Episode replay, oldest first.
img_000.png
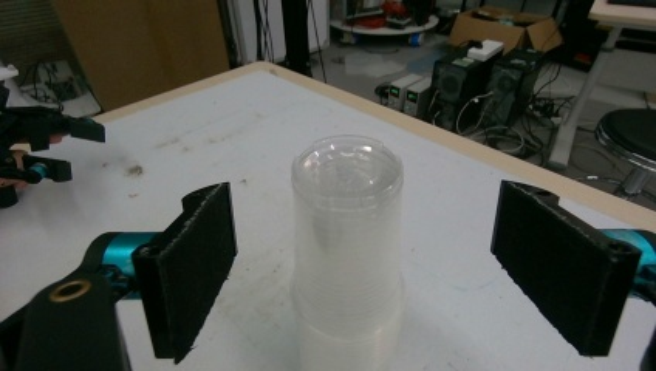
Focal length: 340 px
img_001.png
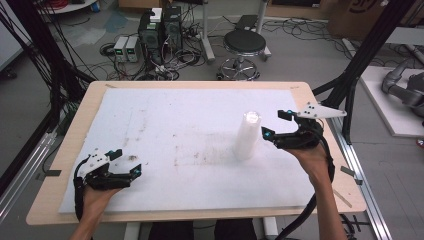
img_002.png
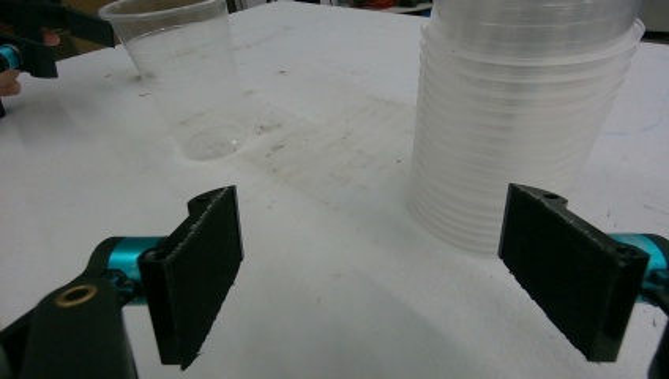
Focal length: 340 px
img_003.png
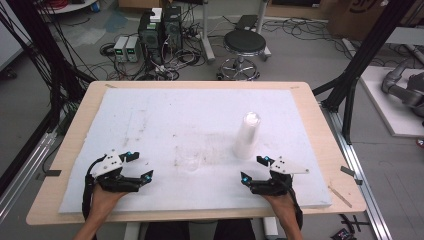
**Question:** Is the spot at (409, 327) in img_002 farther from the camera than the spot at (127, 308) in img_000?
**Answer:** no

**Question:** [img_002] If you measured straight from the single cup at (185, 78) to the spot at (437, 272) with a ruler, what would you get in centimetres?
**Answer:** 17.5

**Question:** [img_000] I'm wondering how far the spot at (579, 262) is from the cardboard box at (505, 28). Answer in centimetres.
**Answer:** 252.7

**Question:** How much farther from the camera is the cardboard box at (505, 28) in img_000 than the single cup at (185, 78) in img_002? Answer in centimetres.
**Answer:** 192.0

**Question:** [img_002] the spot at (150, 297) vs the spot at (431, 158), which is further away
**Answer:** spot at (431, 158)

